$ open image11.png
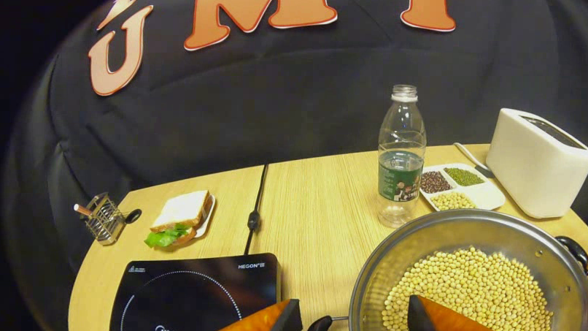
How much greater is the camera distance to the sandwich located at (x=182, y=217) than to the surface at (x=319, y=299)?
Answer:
134 mm
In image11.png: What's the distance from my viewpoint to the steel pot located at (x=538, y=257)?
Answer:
150 mm
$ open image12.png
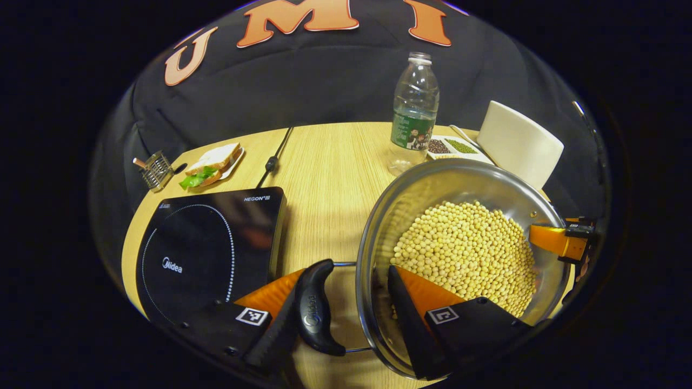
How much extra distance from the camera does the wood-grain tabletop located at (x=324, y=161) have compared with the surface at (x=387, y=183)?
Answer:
44 mm
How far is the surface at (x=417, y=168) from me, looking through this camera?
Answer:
156 mm
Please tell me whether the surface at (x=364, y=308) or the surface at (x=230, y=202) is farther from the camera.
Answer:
the surface at (x=230, y=202)
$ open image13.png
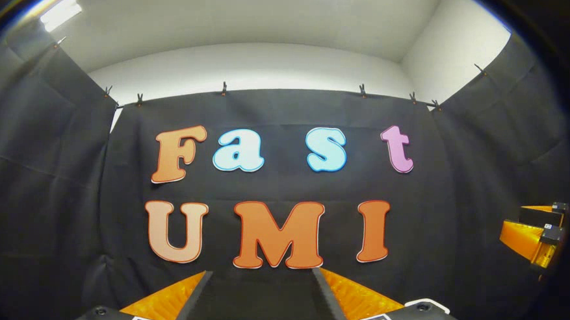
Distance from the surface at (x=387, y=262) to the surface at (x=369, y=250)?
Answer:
120 mm
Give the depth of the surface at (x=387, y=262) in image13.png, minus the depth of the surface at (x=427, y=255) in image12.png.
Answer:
521 mm
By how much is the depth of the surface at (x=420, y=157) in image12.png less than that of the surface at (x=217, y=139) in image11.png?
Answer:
379 mm
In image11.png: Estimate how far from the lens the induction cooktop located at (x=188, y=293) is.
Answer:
221 mm
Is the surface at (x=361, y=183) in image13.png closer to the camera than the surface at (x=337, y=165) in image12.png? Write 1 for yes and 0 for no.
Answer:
0
